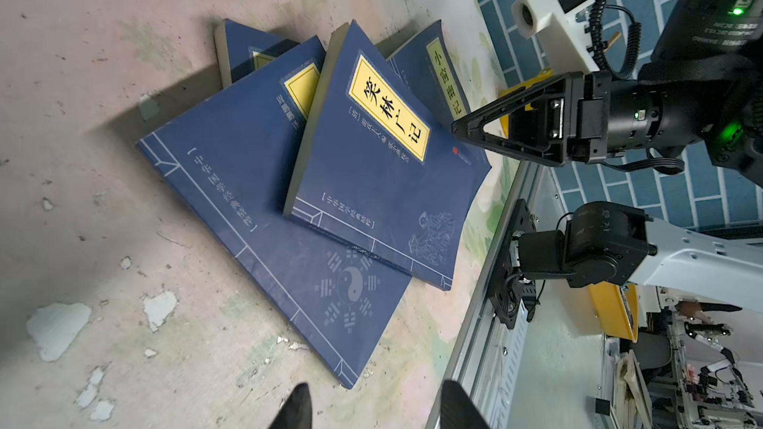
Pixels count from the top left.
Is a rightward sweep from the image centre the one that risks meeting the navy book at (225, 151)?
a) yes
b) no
b

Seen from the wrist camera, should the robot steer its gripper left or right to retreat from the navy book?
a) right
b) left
a

